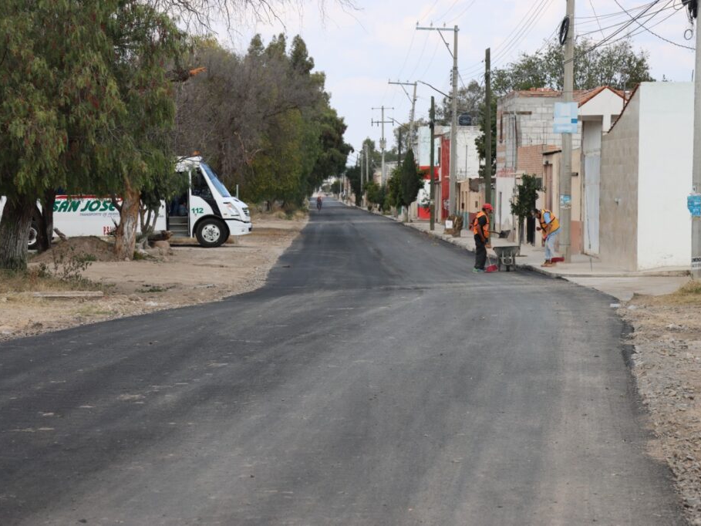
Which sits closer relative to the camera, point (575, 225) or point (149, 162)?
point (149, 162)

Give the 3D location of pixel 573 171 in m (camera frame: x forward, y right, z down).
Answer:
(35.31, 7.50, -3.08)

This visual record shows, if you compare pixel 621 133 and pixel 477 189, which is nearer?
pixel 621 133

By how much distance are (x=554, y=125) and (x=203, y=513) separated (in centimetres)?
2405

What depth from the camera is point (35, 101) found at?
16.9 meters

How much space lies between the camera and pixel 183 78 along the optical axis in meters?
22.4

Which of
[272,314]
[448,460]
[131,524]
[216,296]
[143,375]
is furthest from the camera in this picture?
[216,296]

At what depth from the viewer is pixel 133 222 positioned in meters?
29.9

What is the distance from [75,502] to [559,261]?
25.3m

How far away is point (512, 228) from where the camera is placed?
45.2 meters

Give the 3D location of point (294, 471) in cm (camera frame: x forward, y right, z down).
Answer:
(659, -35, 131)

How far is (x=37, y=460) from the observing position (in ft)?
22.3

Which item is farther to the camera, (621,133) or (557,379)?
(621,133)

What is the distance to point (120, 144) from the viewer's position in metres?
17.9

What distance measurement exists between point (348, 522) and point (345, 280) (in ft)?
61.1

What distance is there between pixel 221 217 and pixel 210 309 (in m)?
22.6

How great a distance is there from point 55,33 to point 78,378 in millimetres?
9317

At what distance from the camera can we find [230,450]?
7132 millimetres

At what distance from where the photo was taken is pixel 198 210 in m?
39.2

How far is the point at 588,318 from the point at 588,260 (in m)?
16.0

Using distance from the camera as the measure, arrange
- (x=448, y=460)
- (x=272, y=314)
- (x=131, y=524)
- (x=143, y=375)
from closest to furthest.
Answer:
(x=131, y=524) → (x=448, y=460) → (x=143, y=375) → (x=272, y=314)

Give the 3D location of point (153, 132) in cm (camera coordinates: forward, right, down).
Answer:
(1989, -374, -247)

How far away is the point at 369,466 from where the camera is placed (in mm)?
6746
